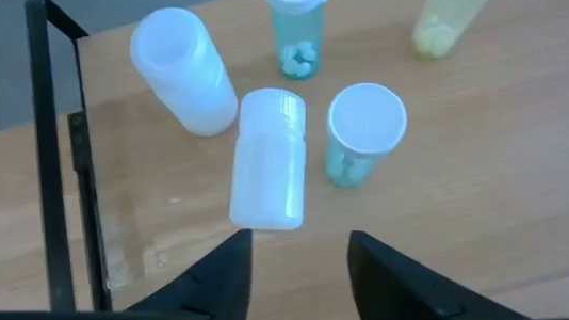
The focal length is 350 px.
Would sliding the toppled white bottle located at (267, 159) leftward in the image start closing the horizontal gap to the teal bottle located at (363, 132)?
no

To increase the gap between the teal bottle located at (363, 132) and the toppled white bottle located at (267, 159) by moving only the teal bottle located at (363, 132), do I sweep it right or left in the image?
right

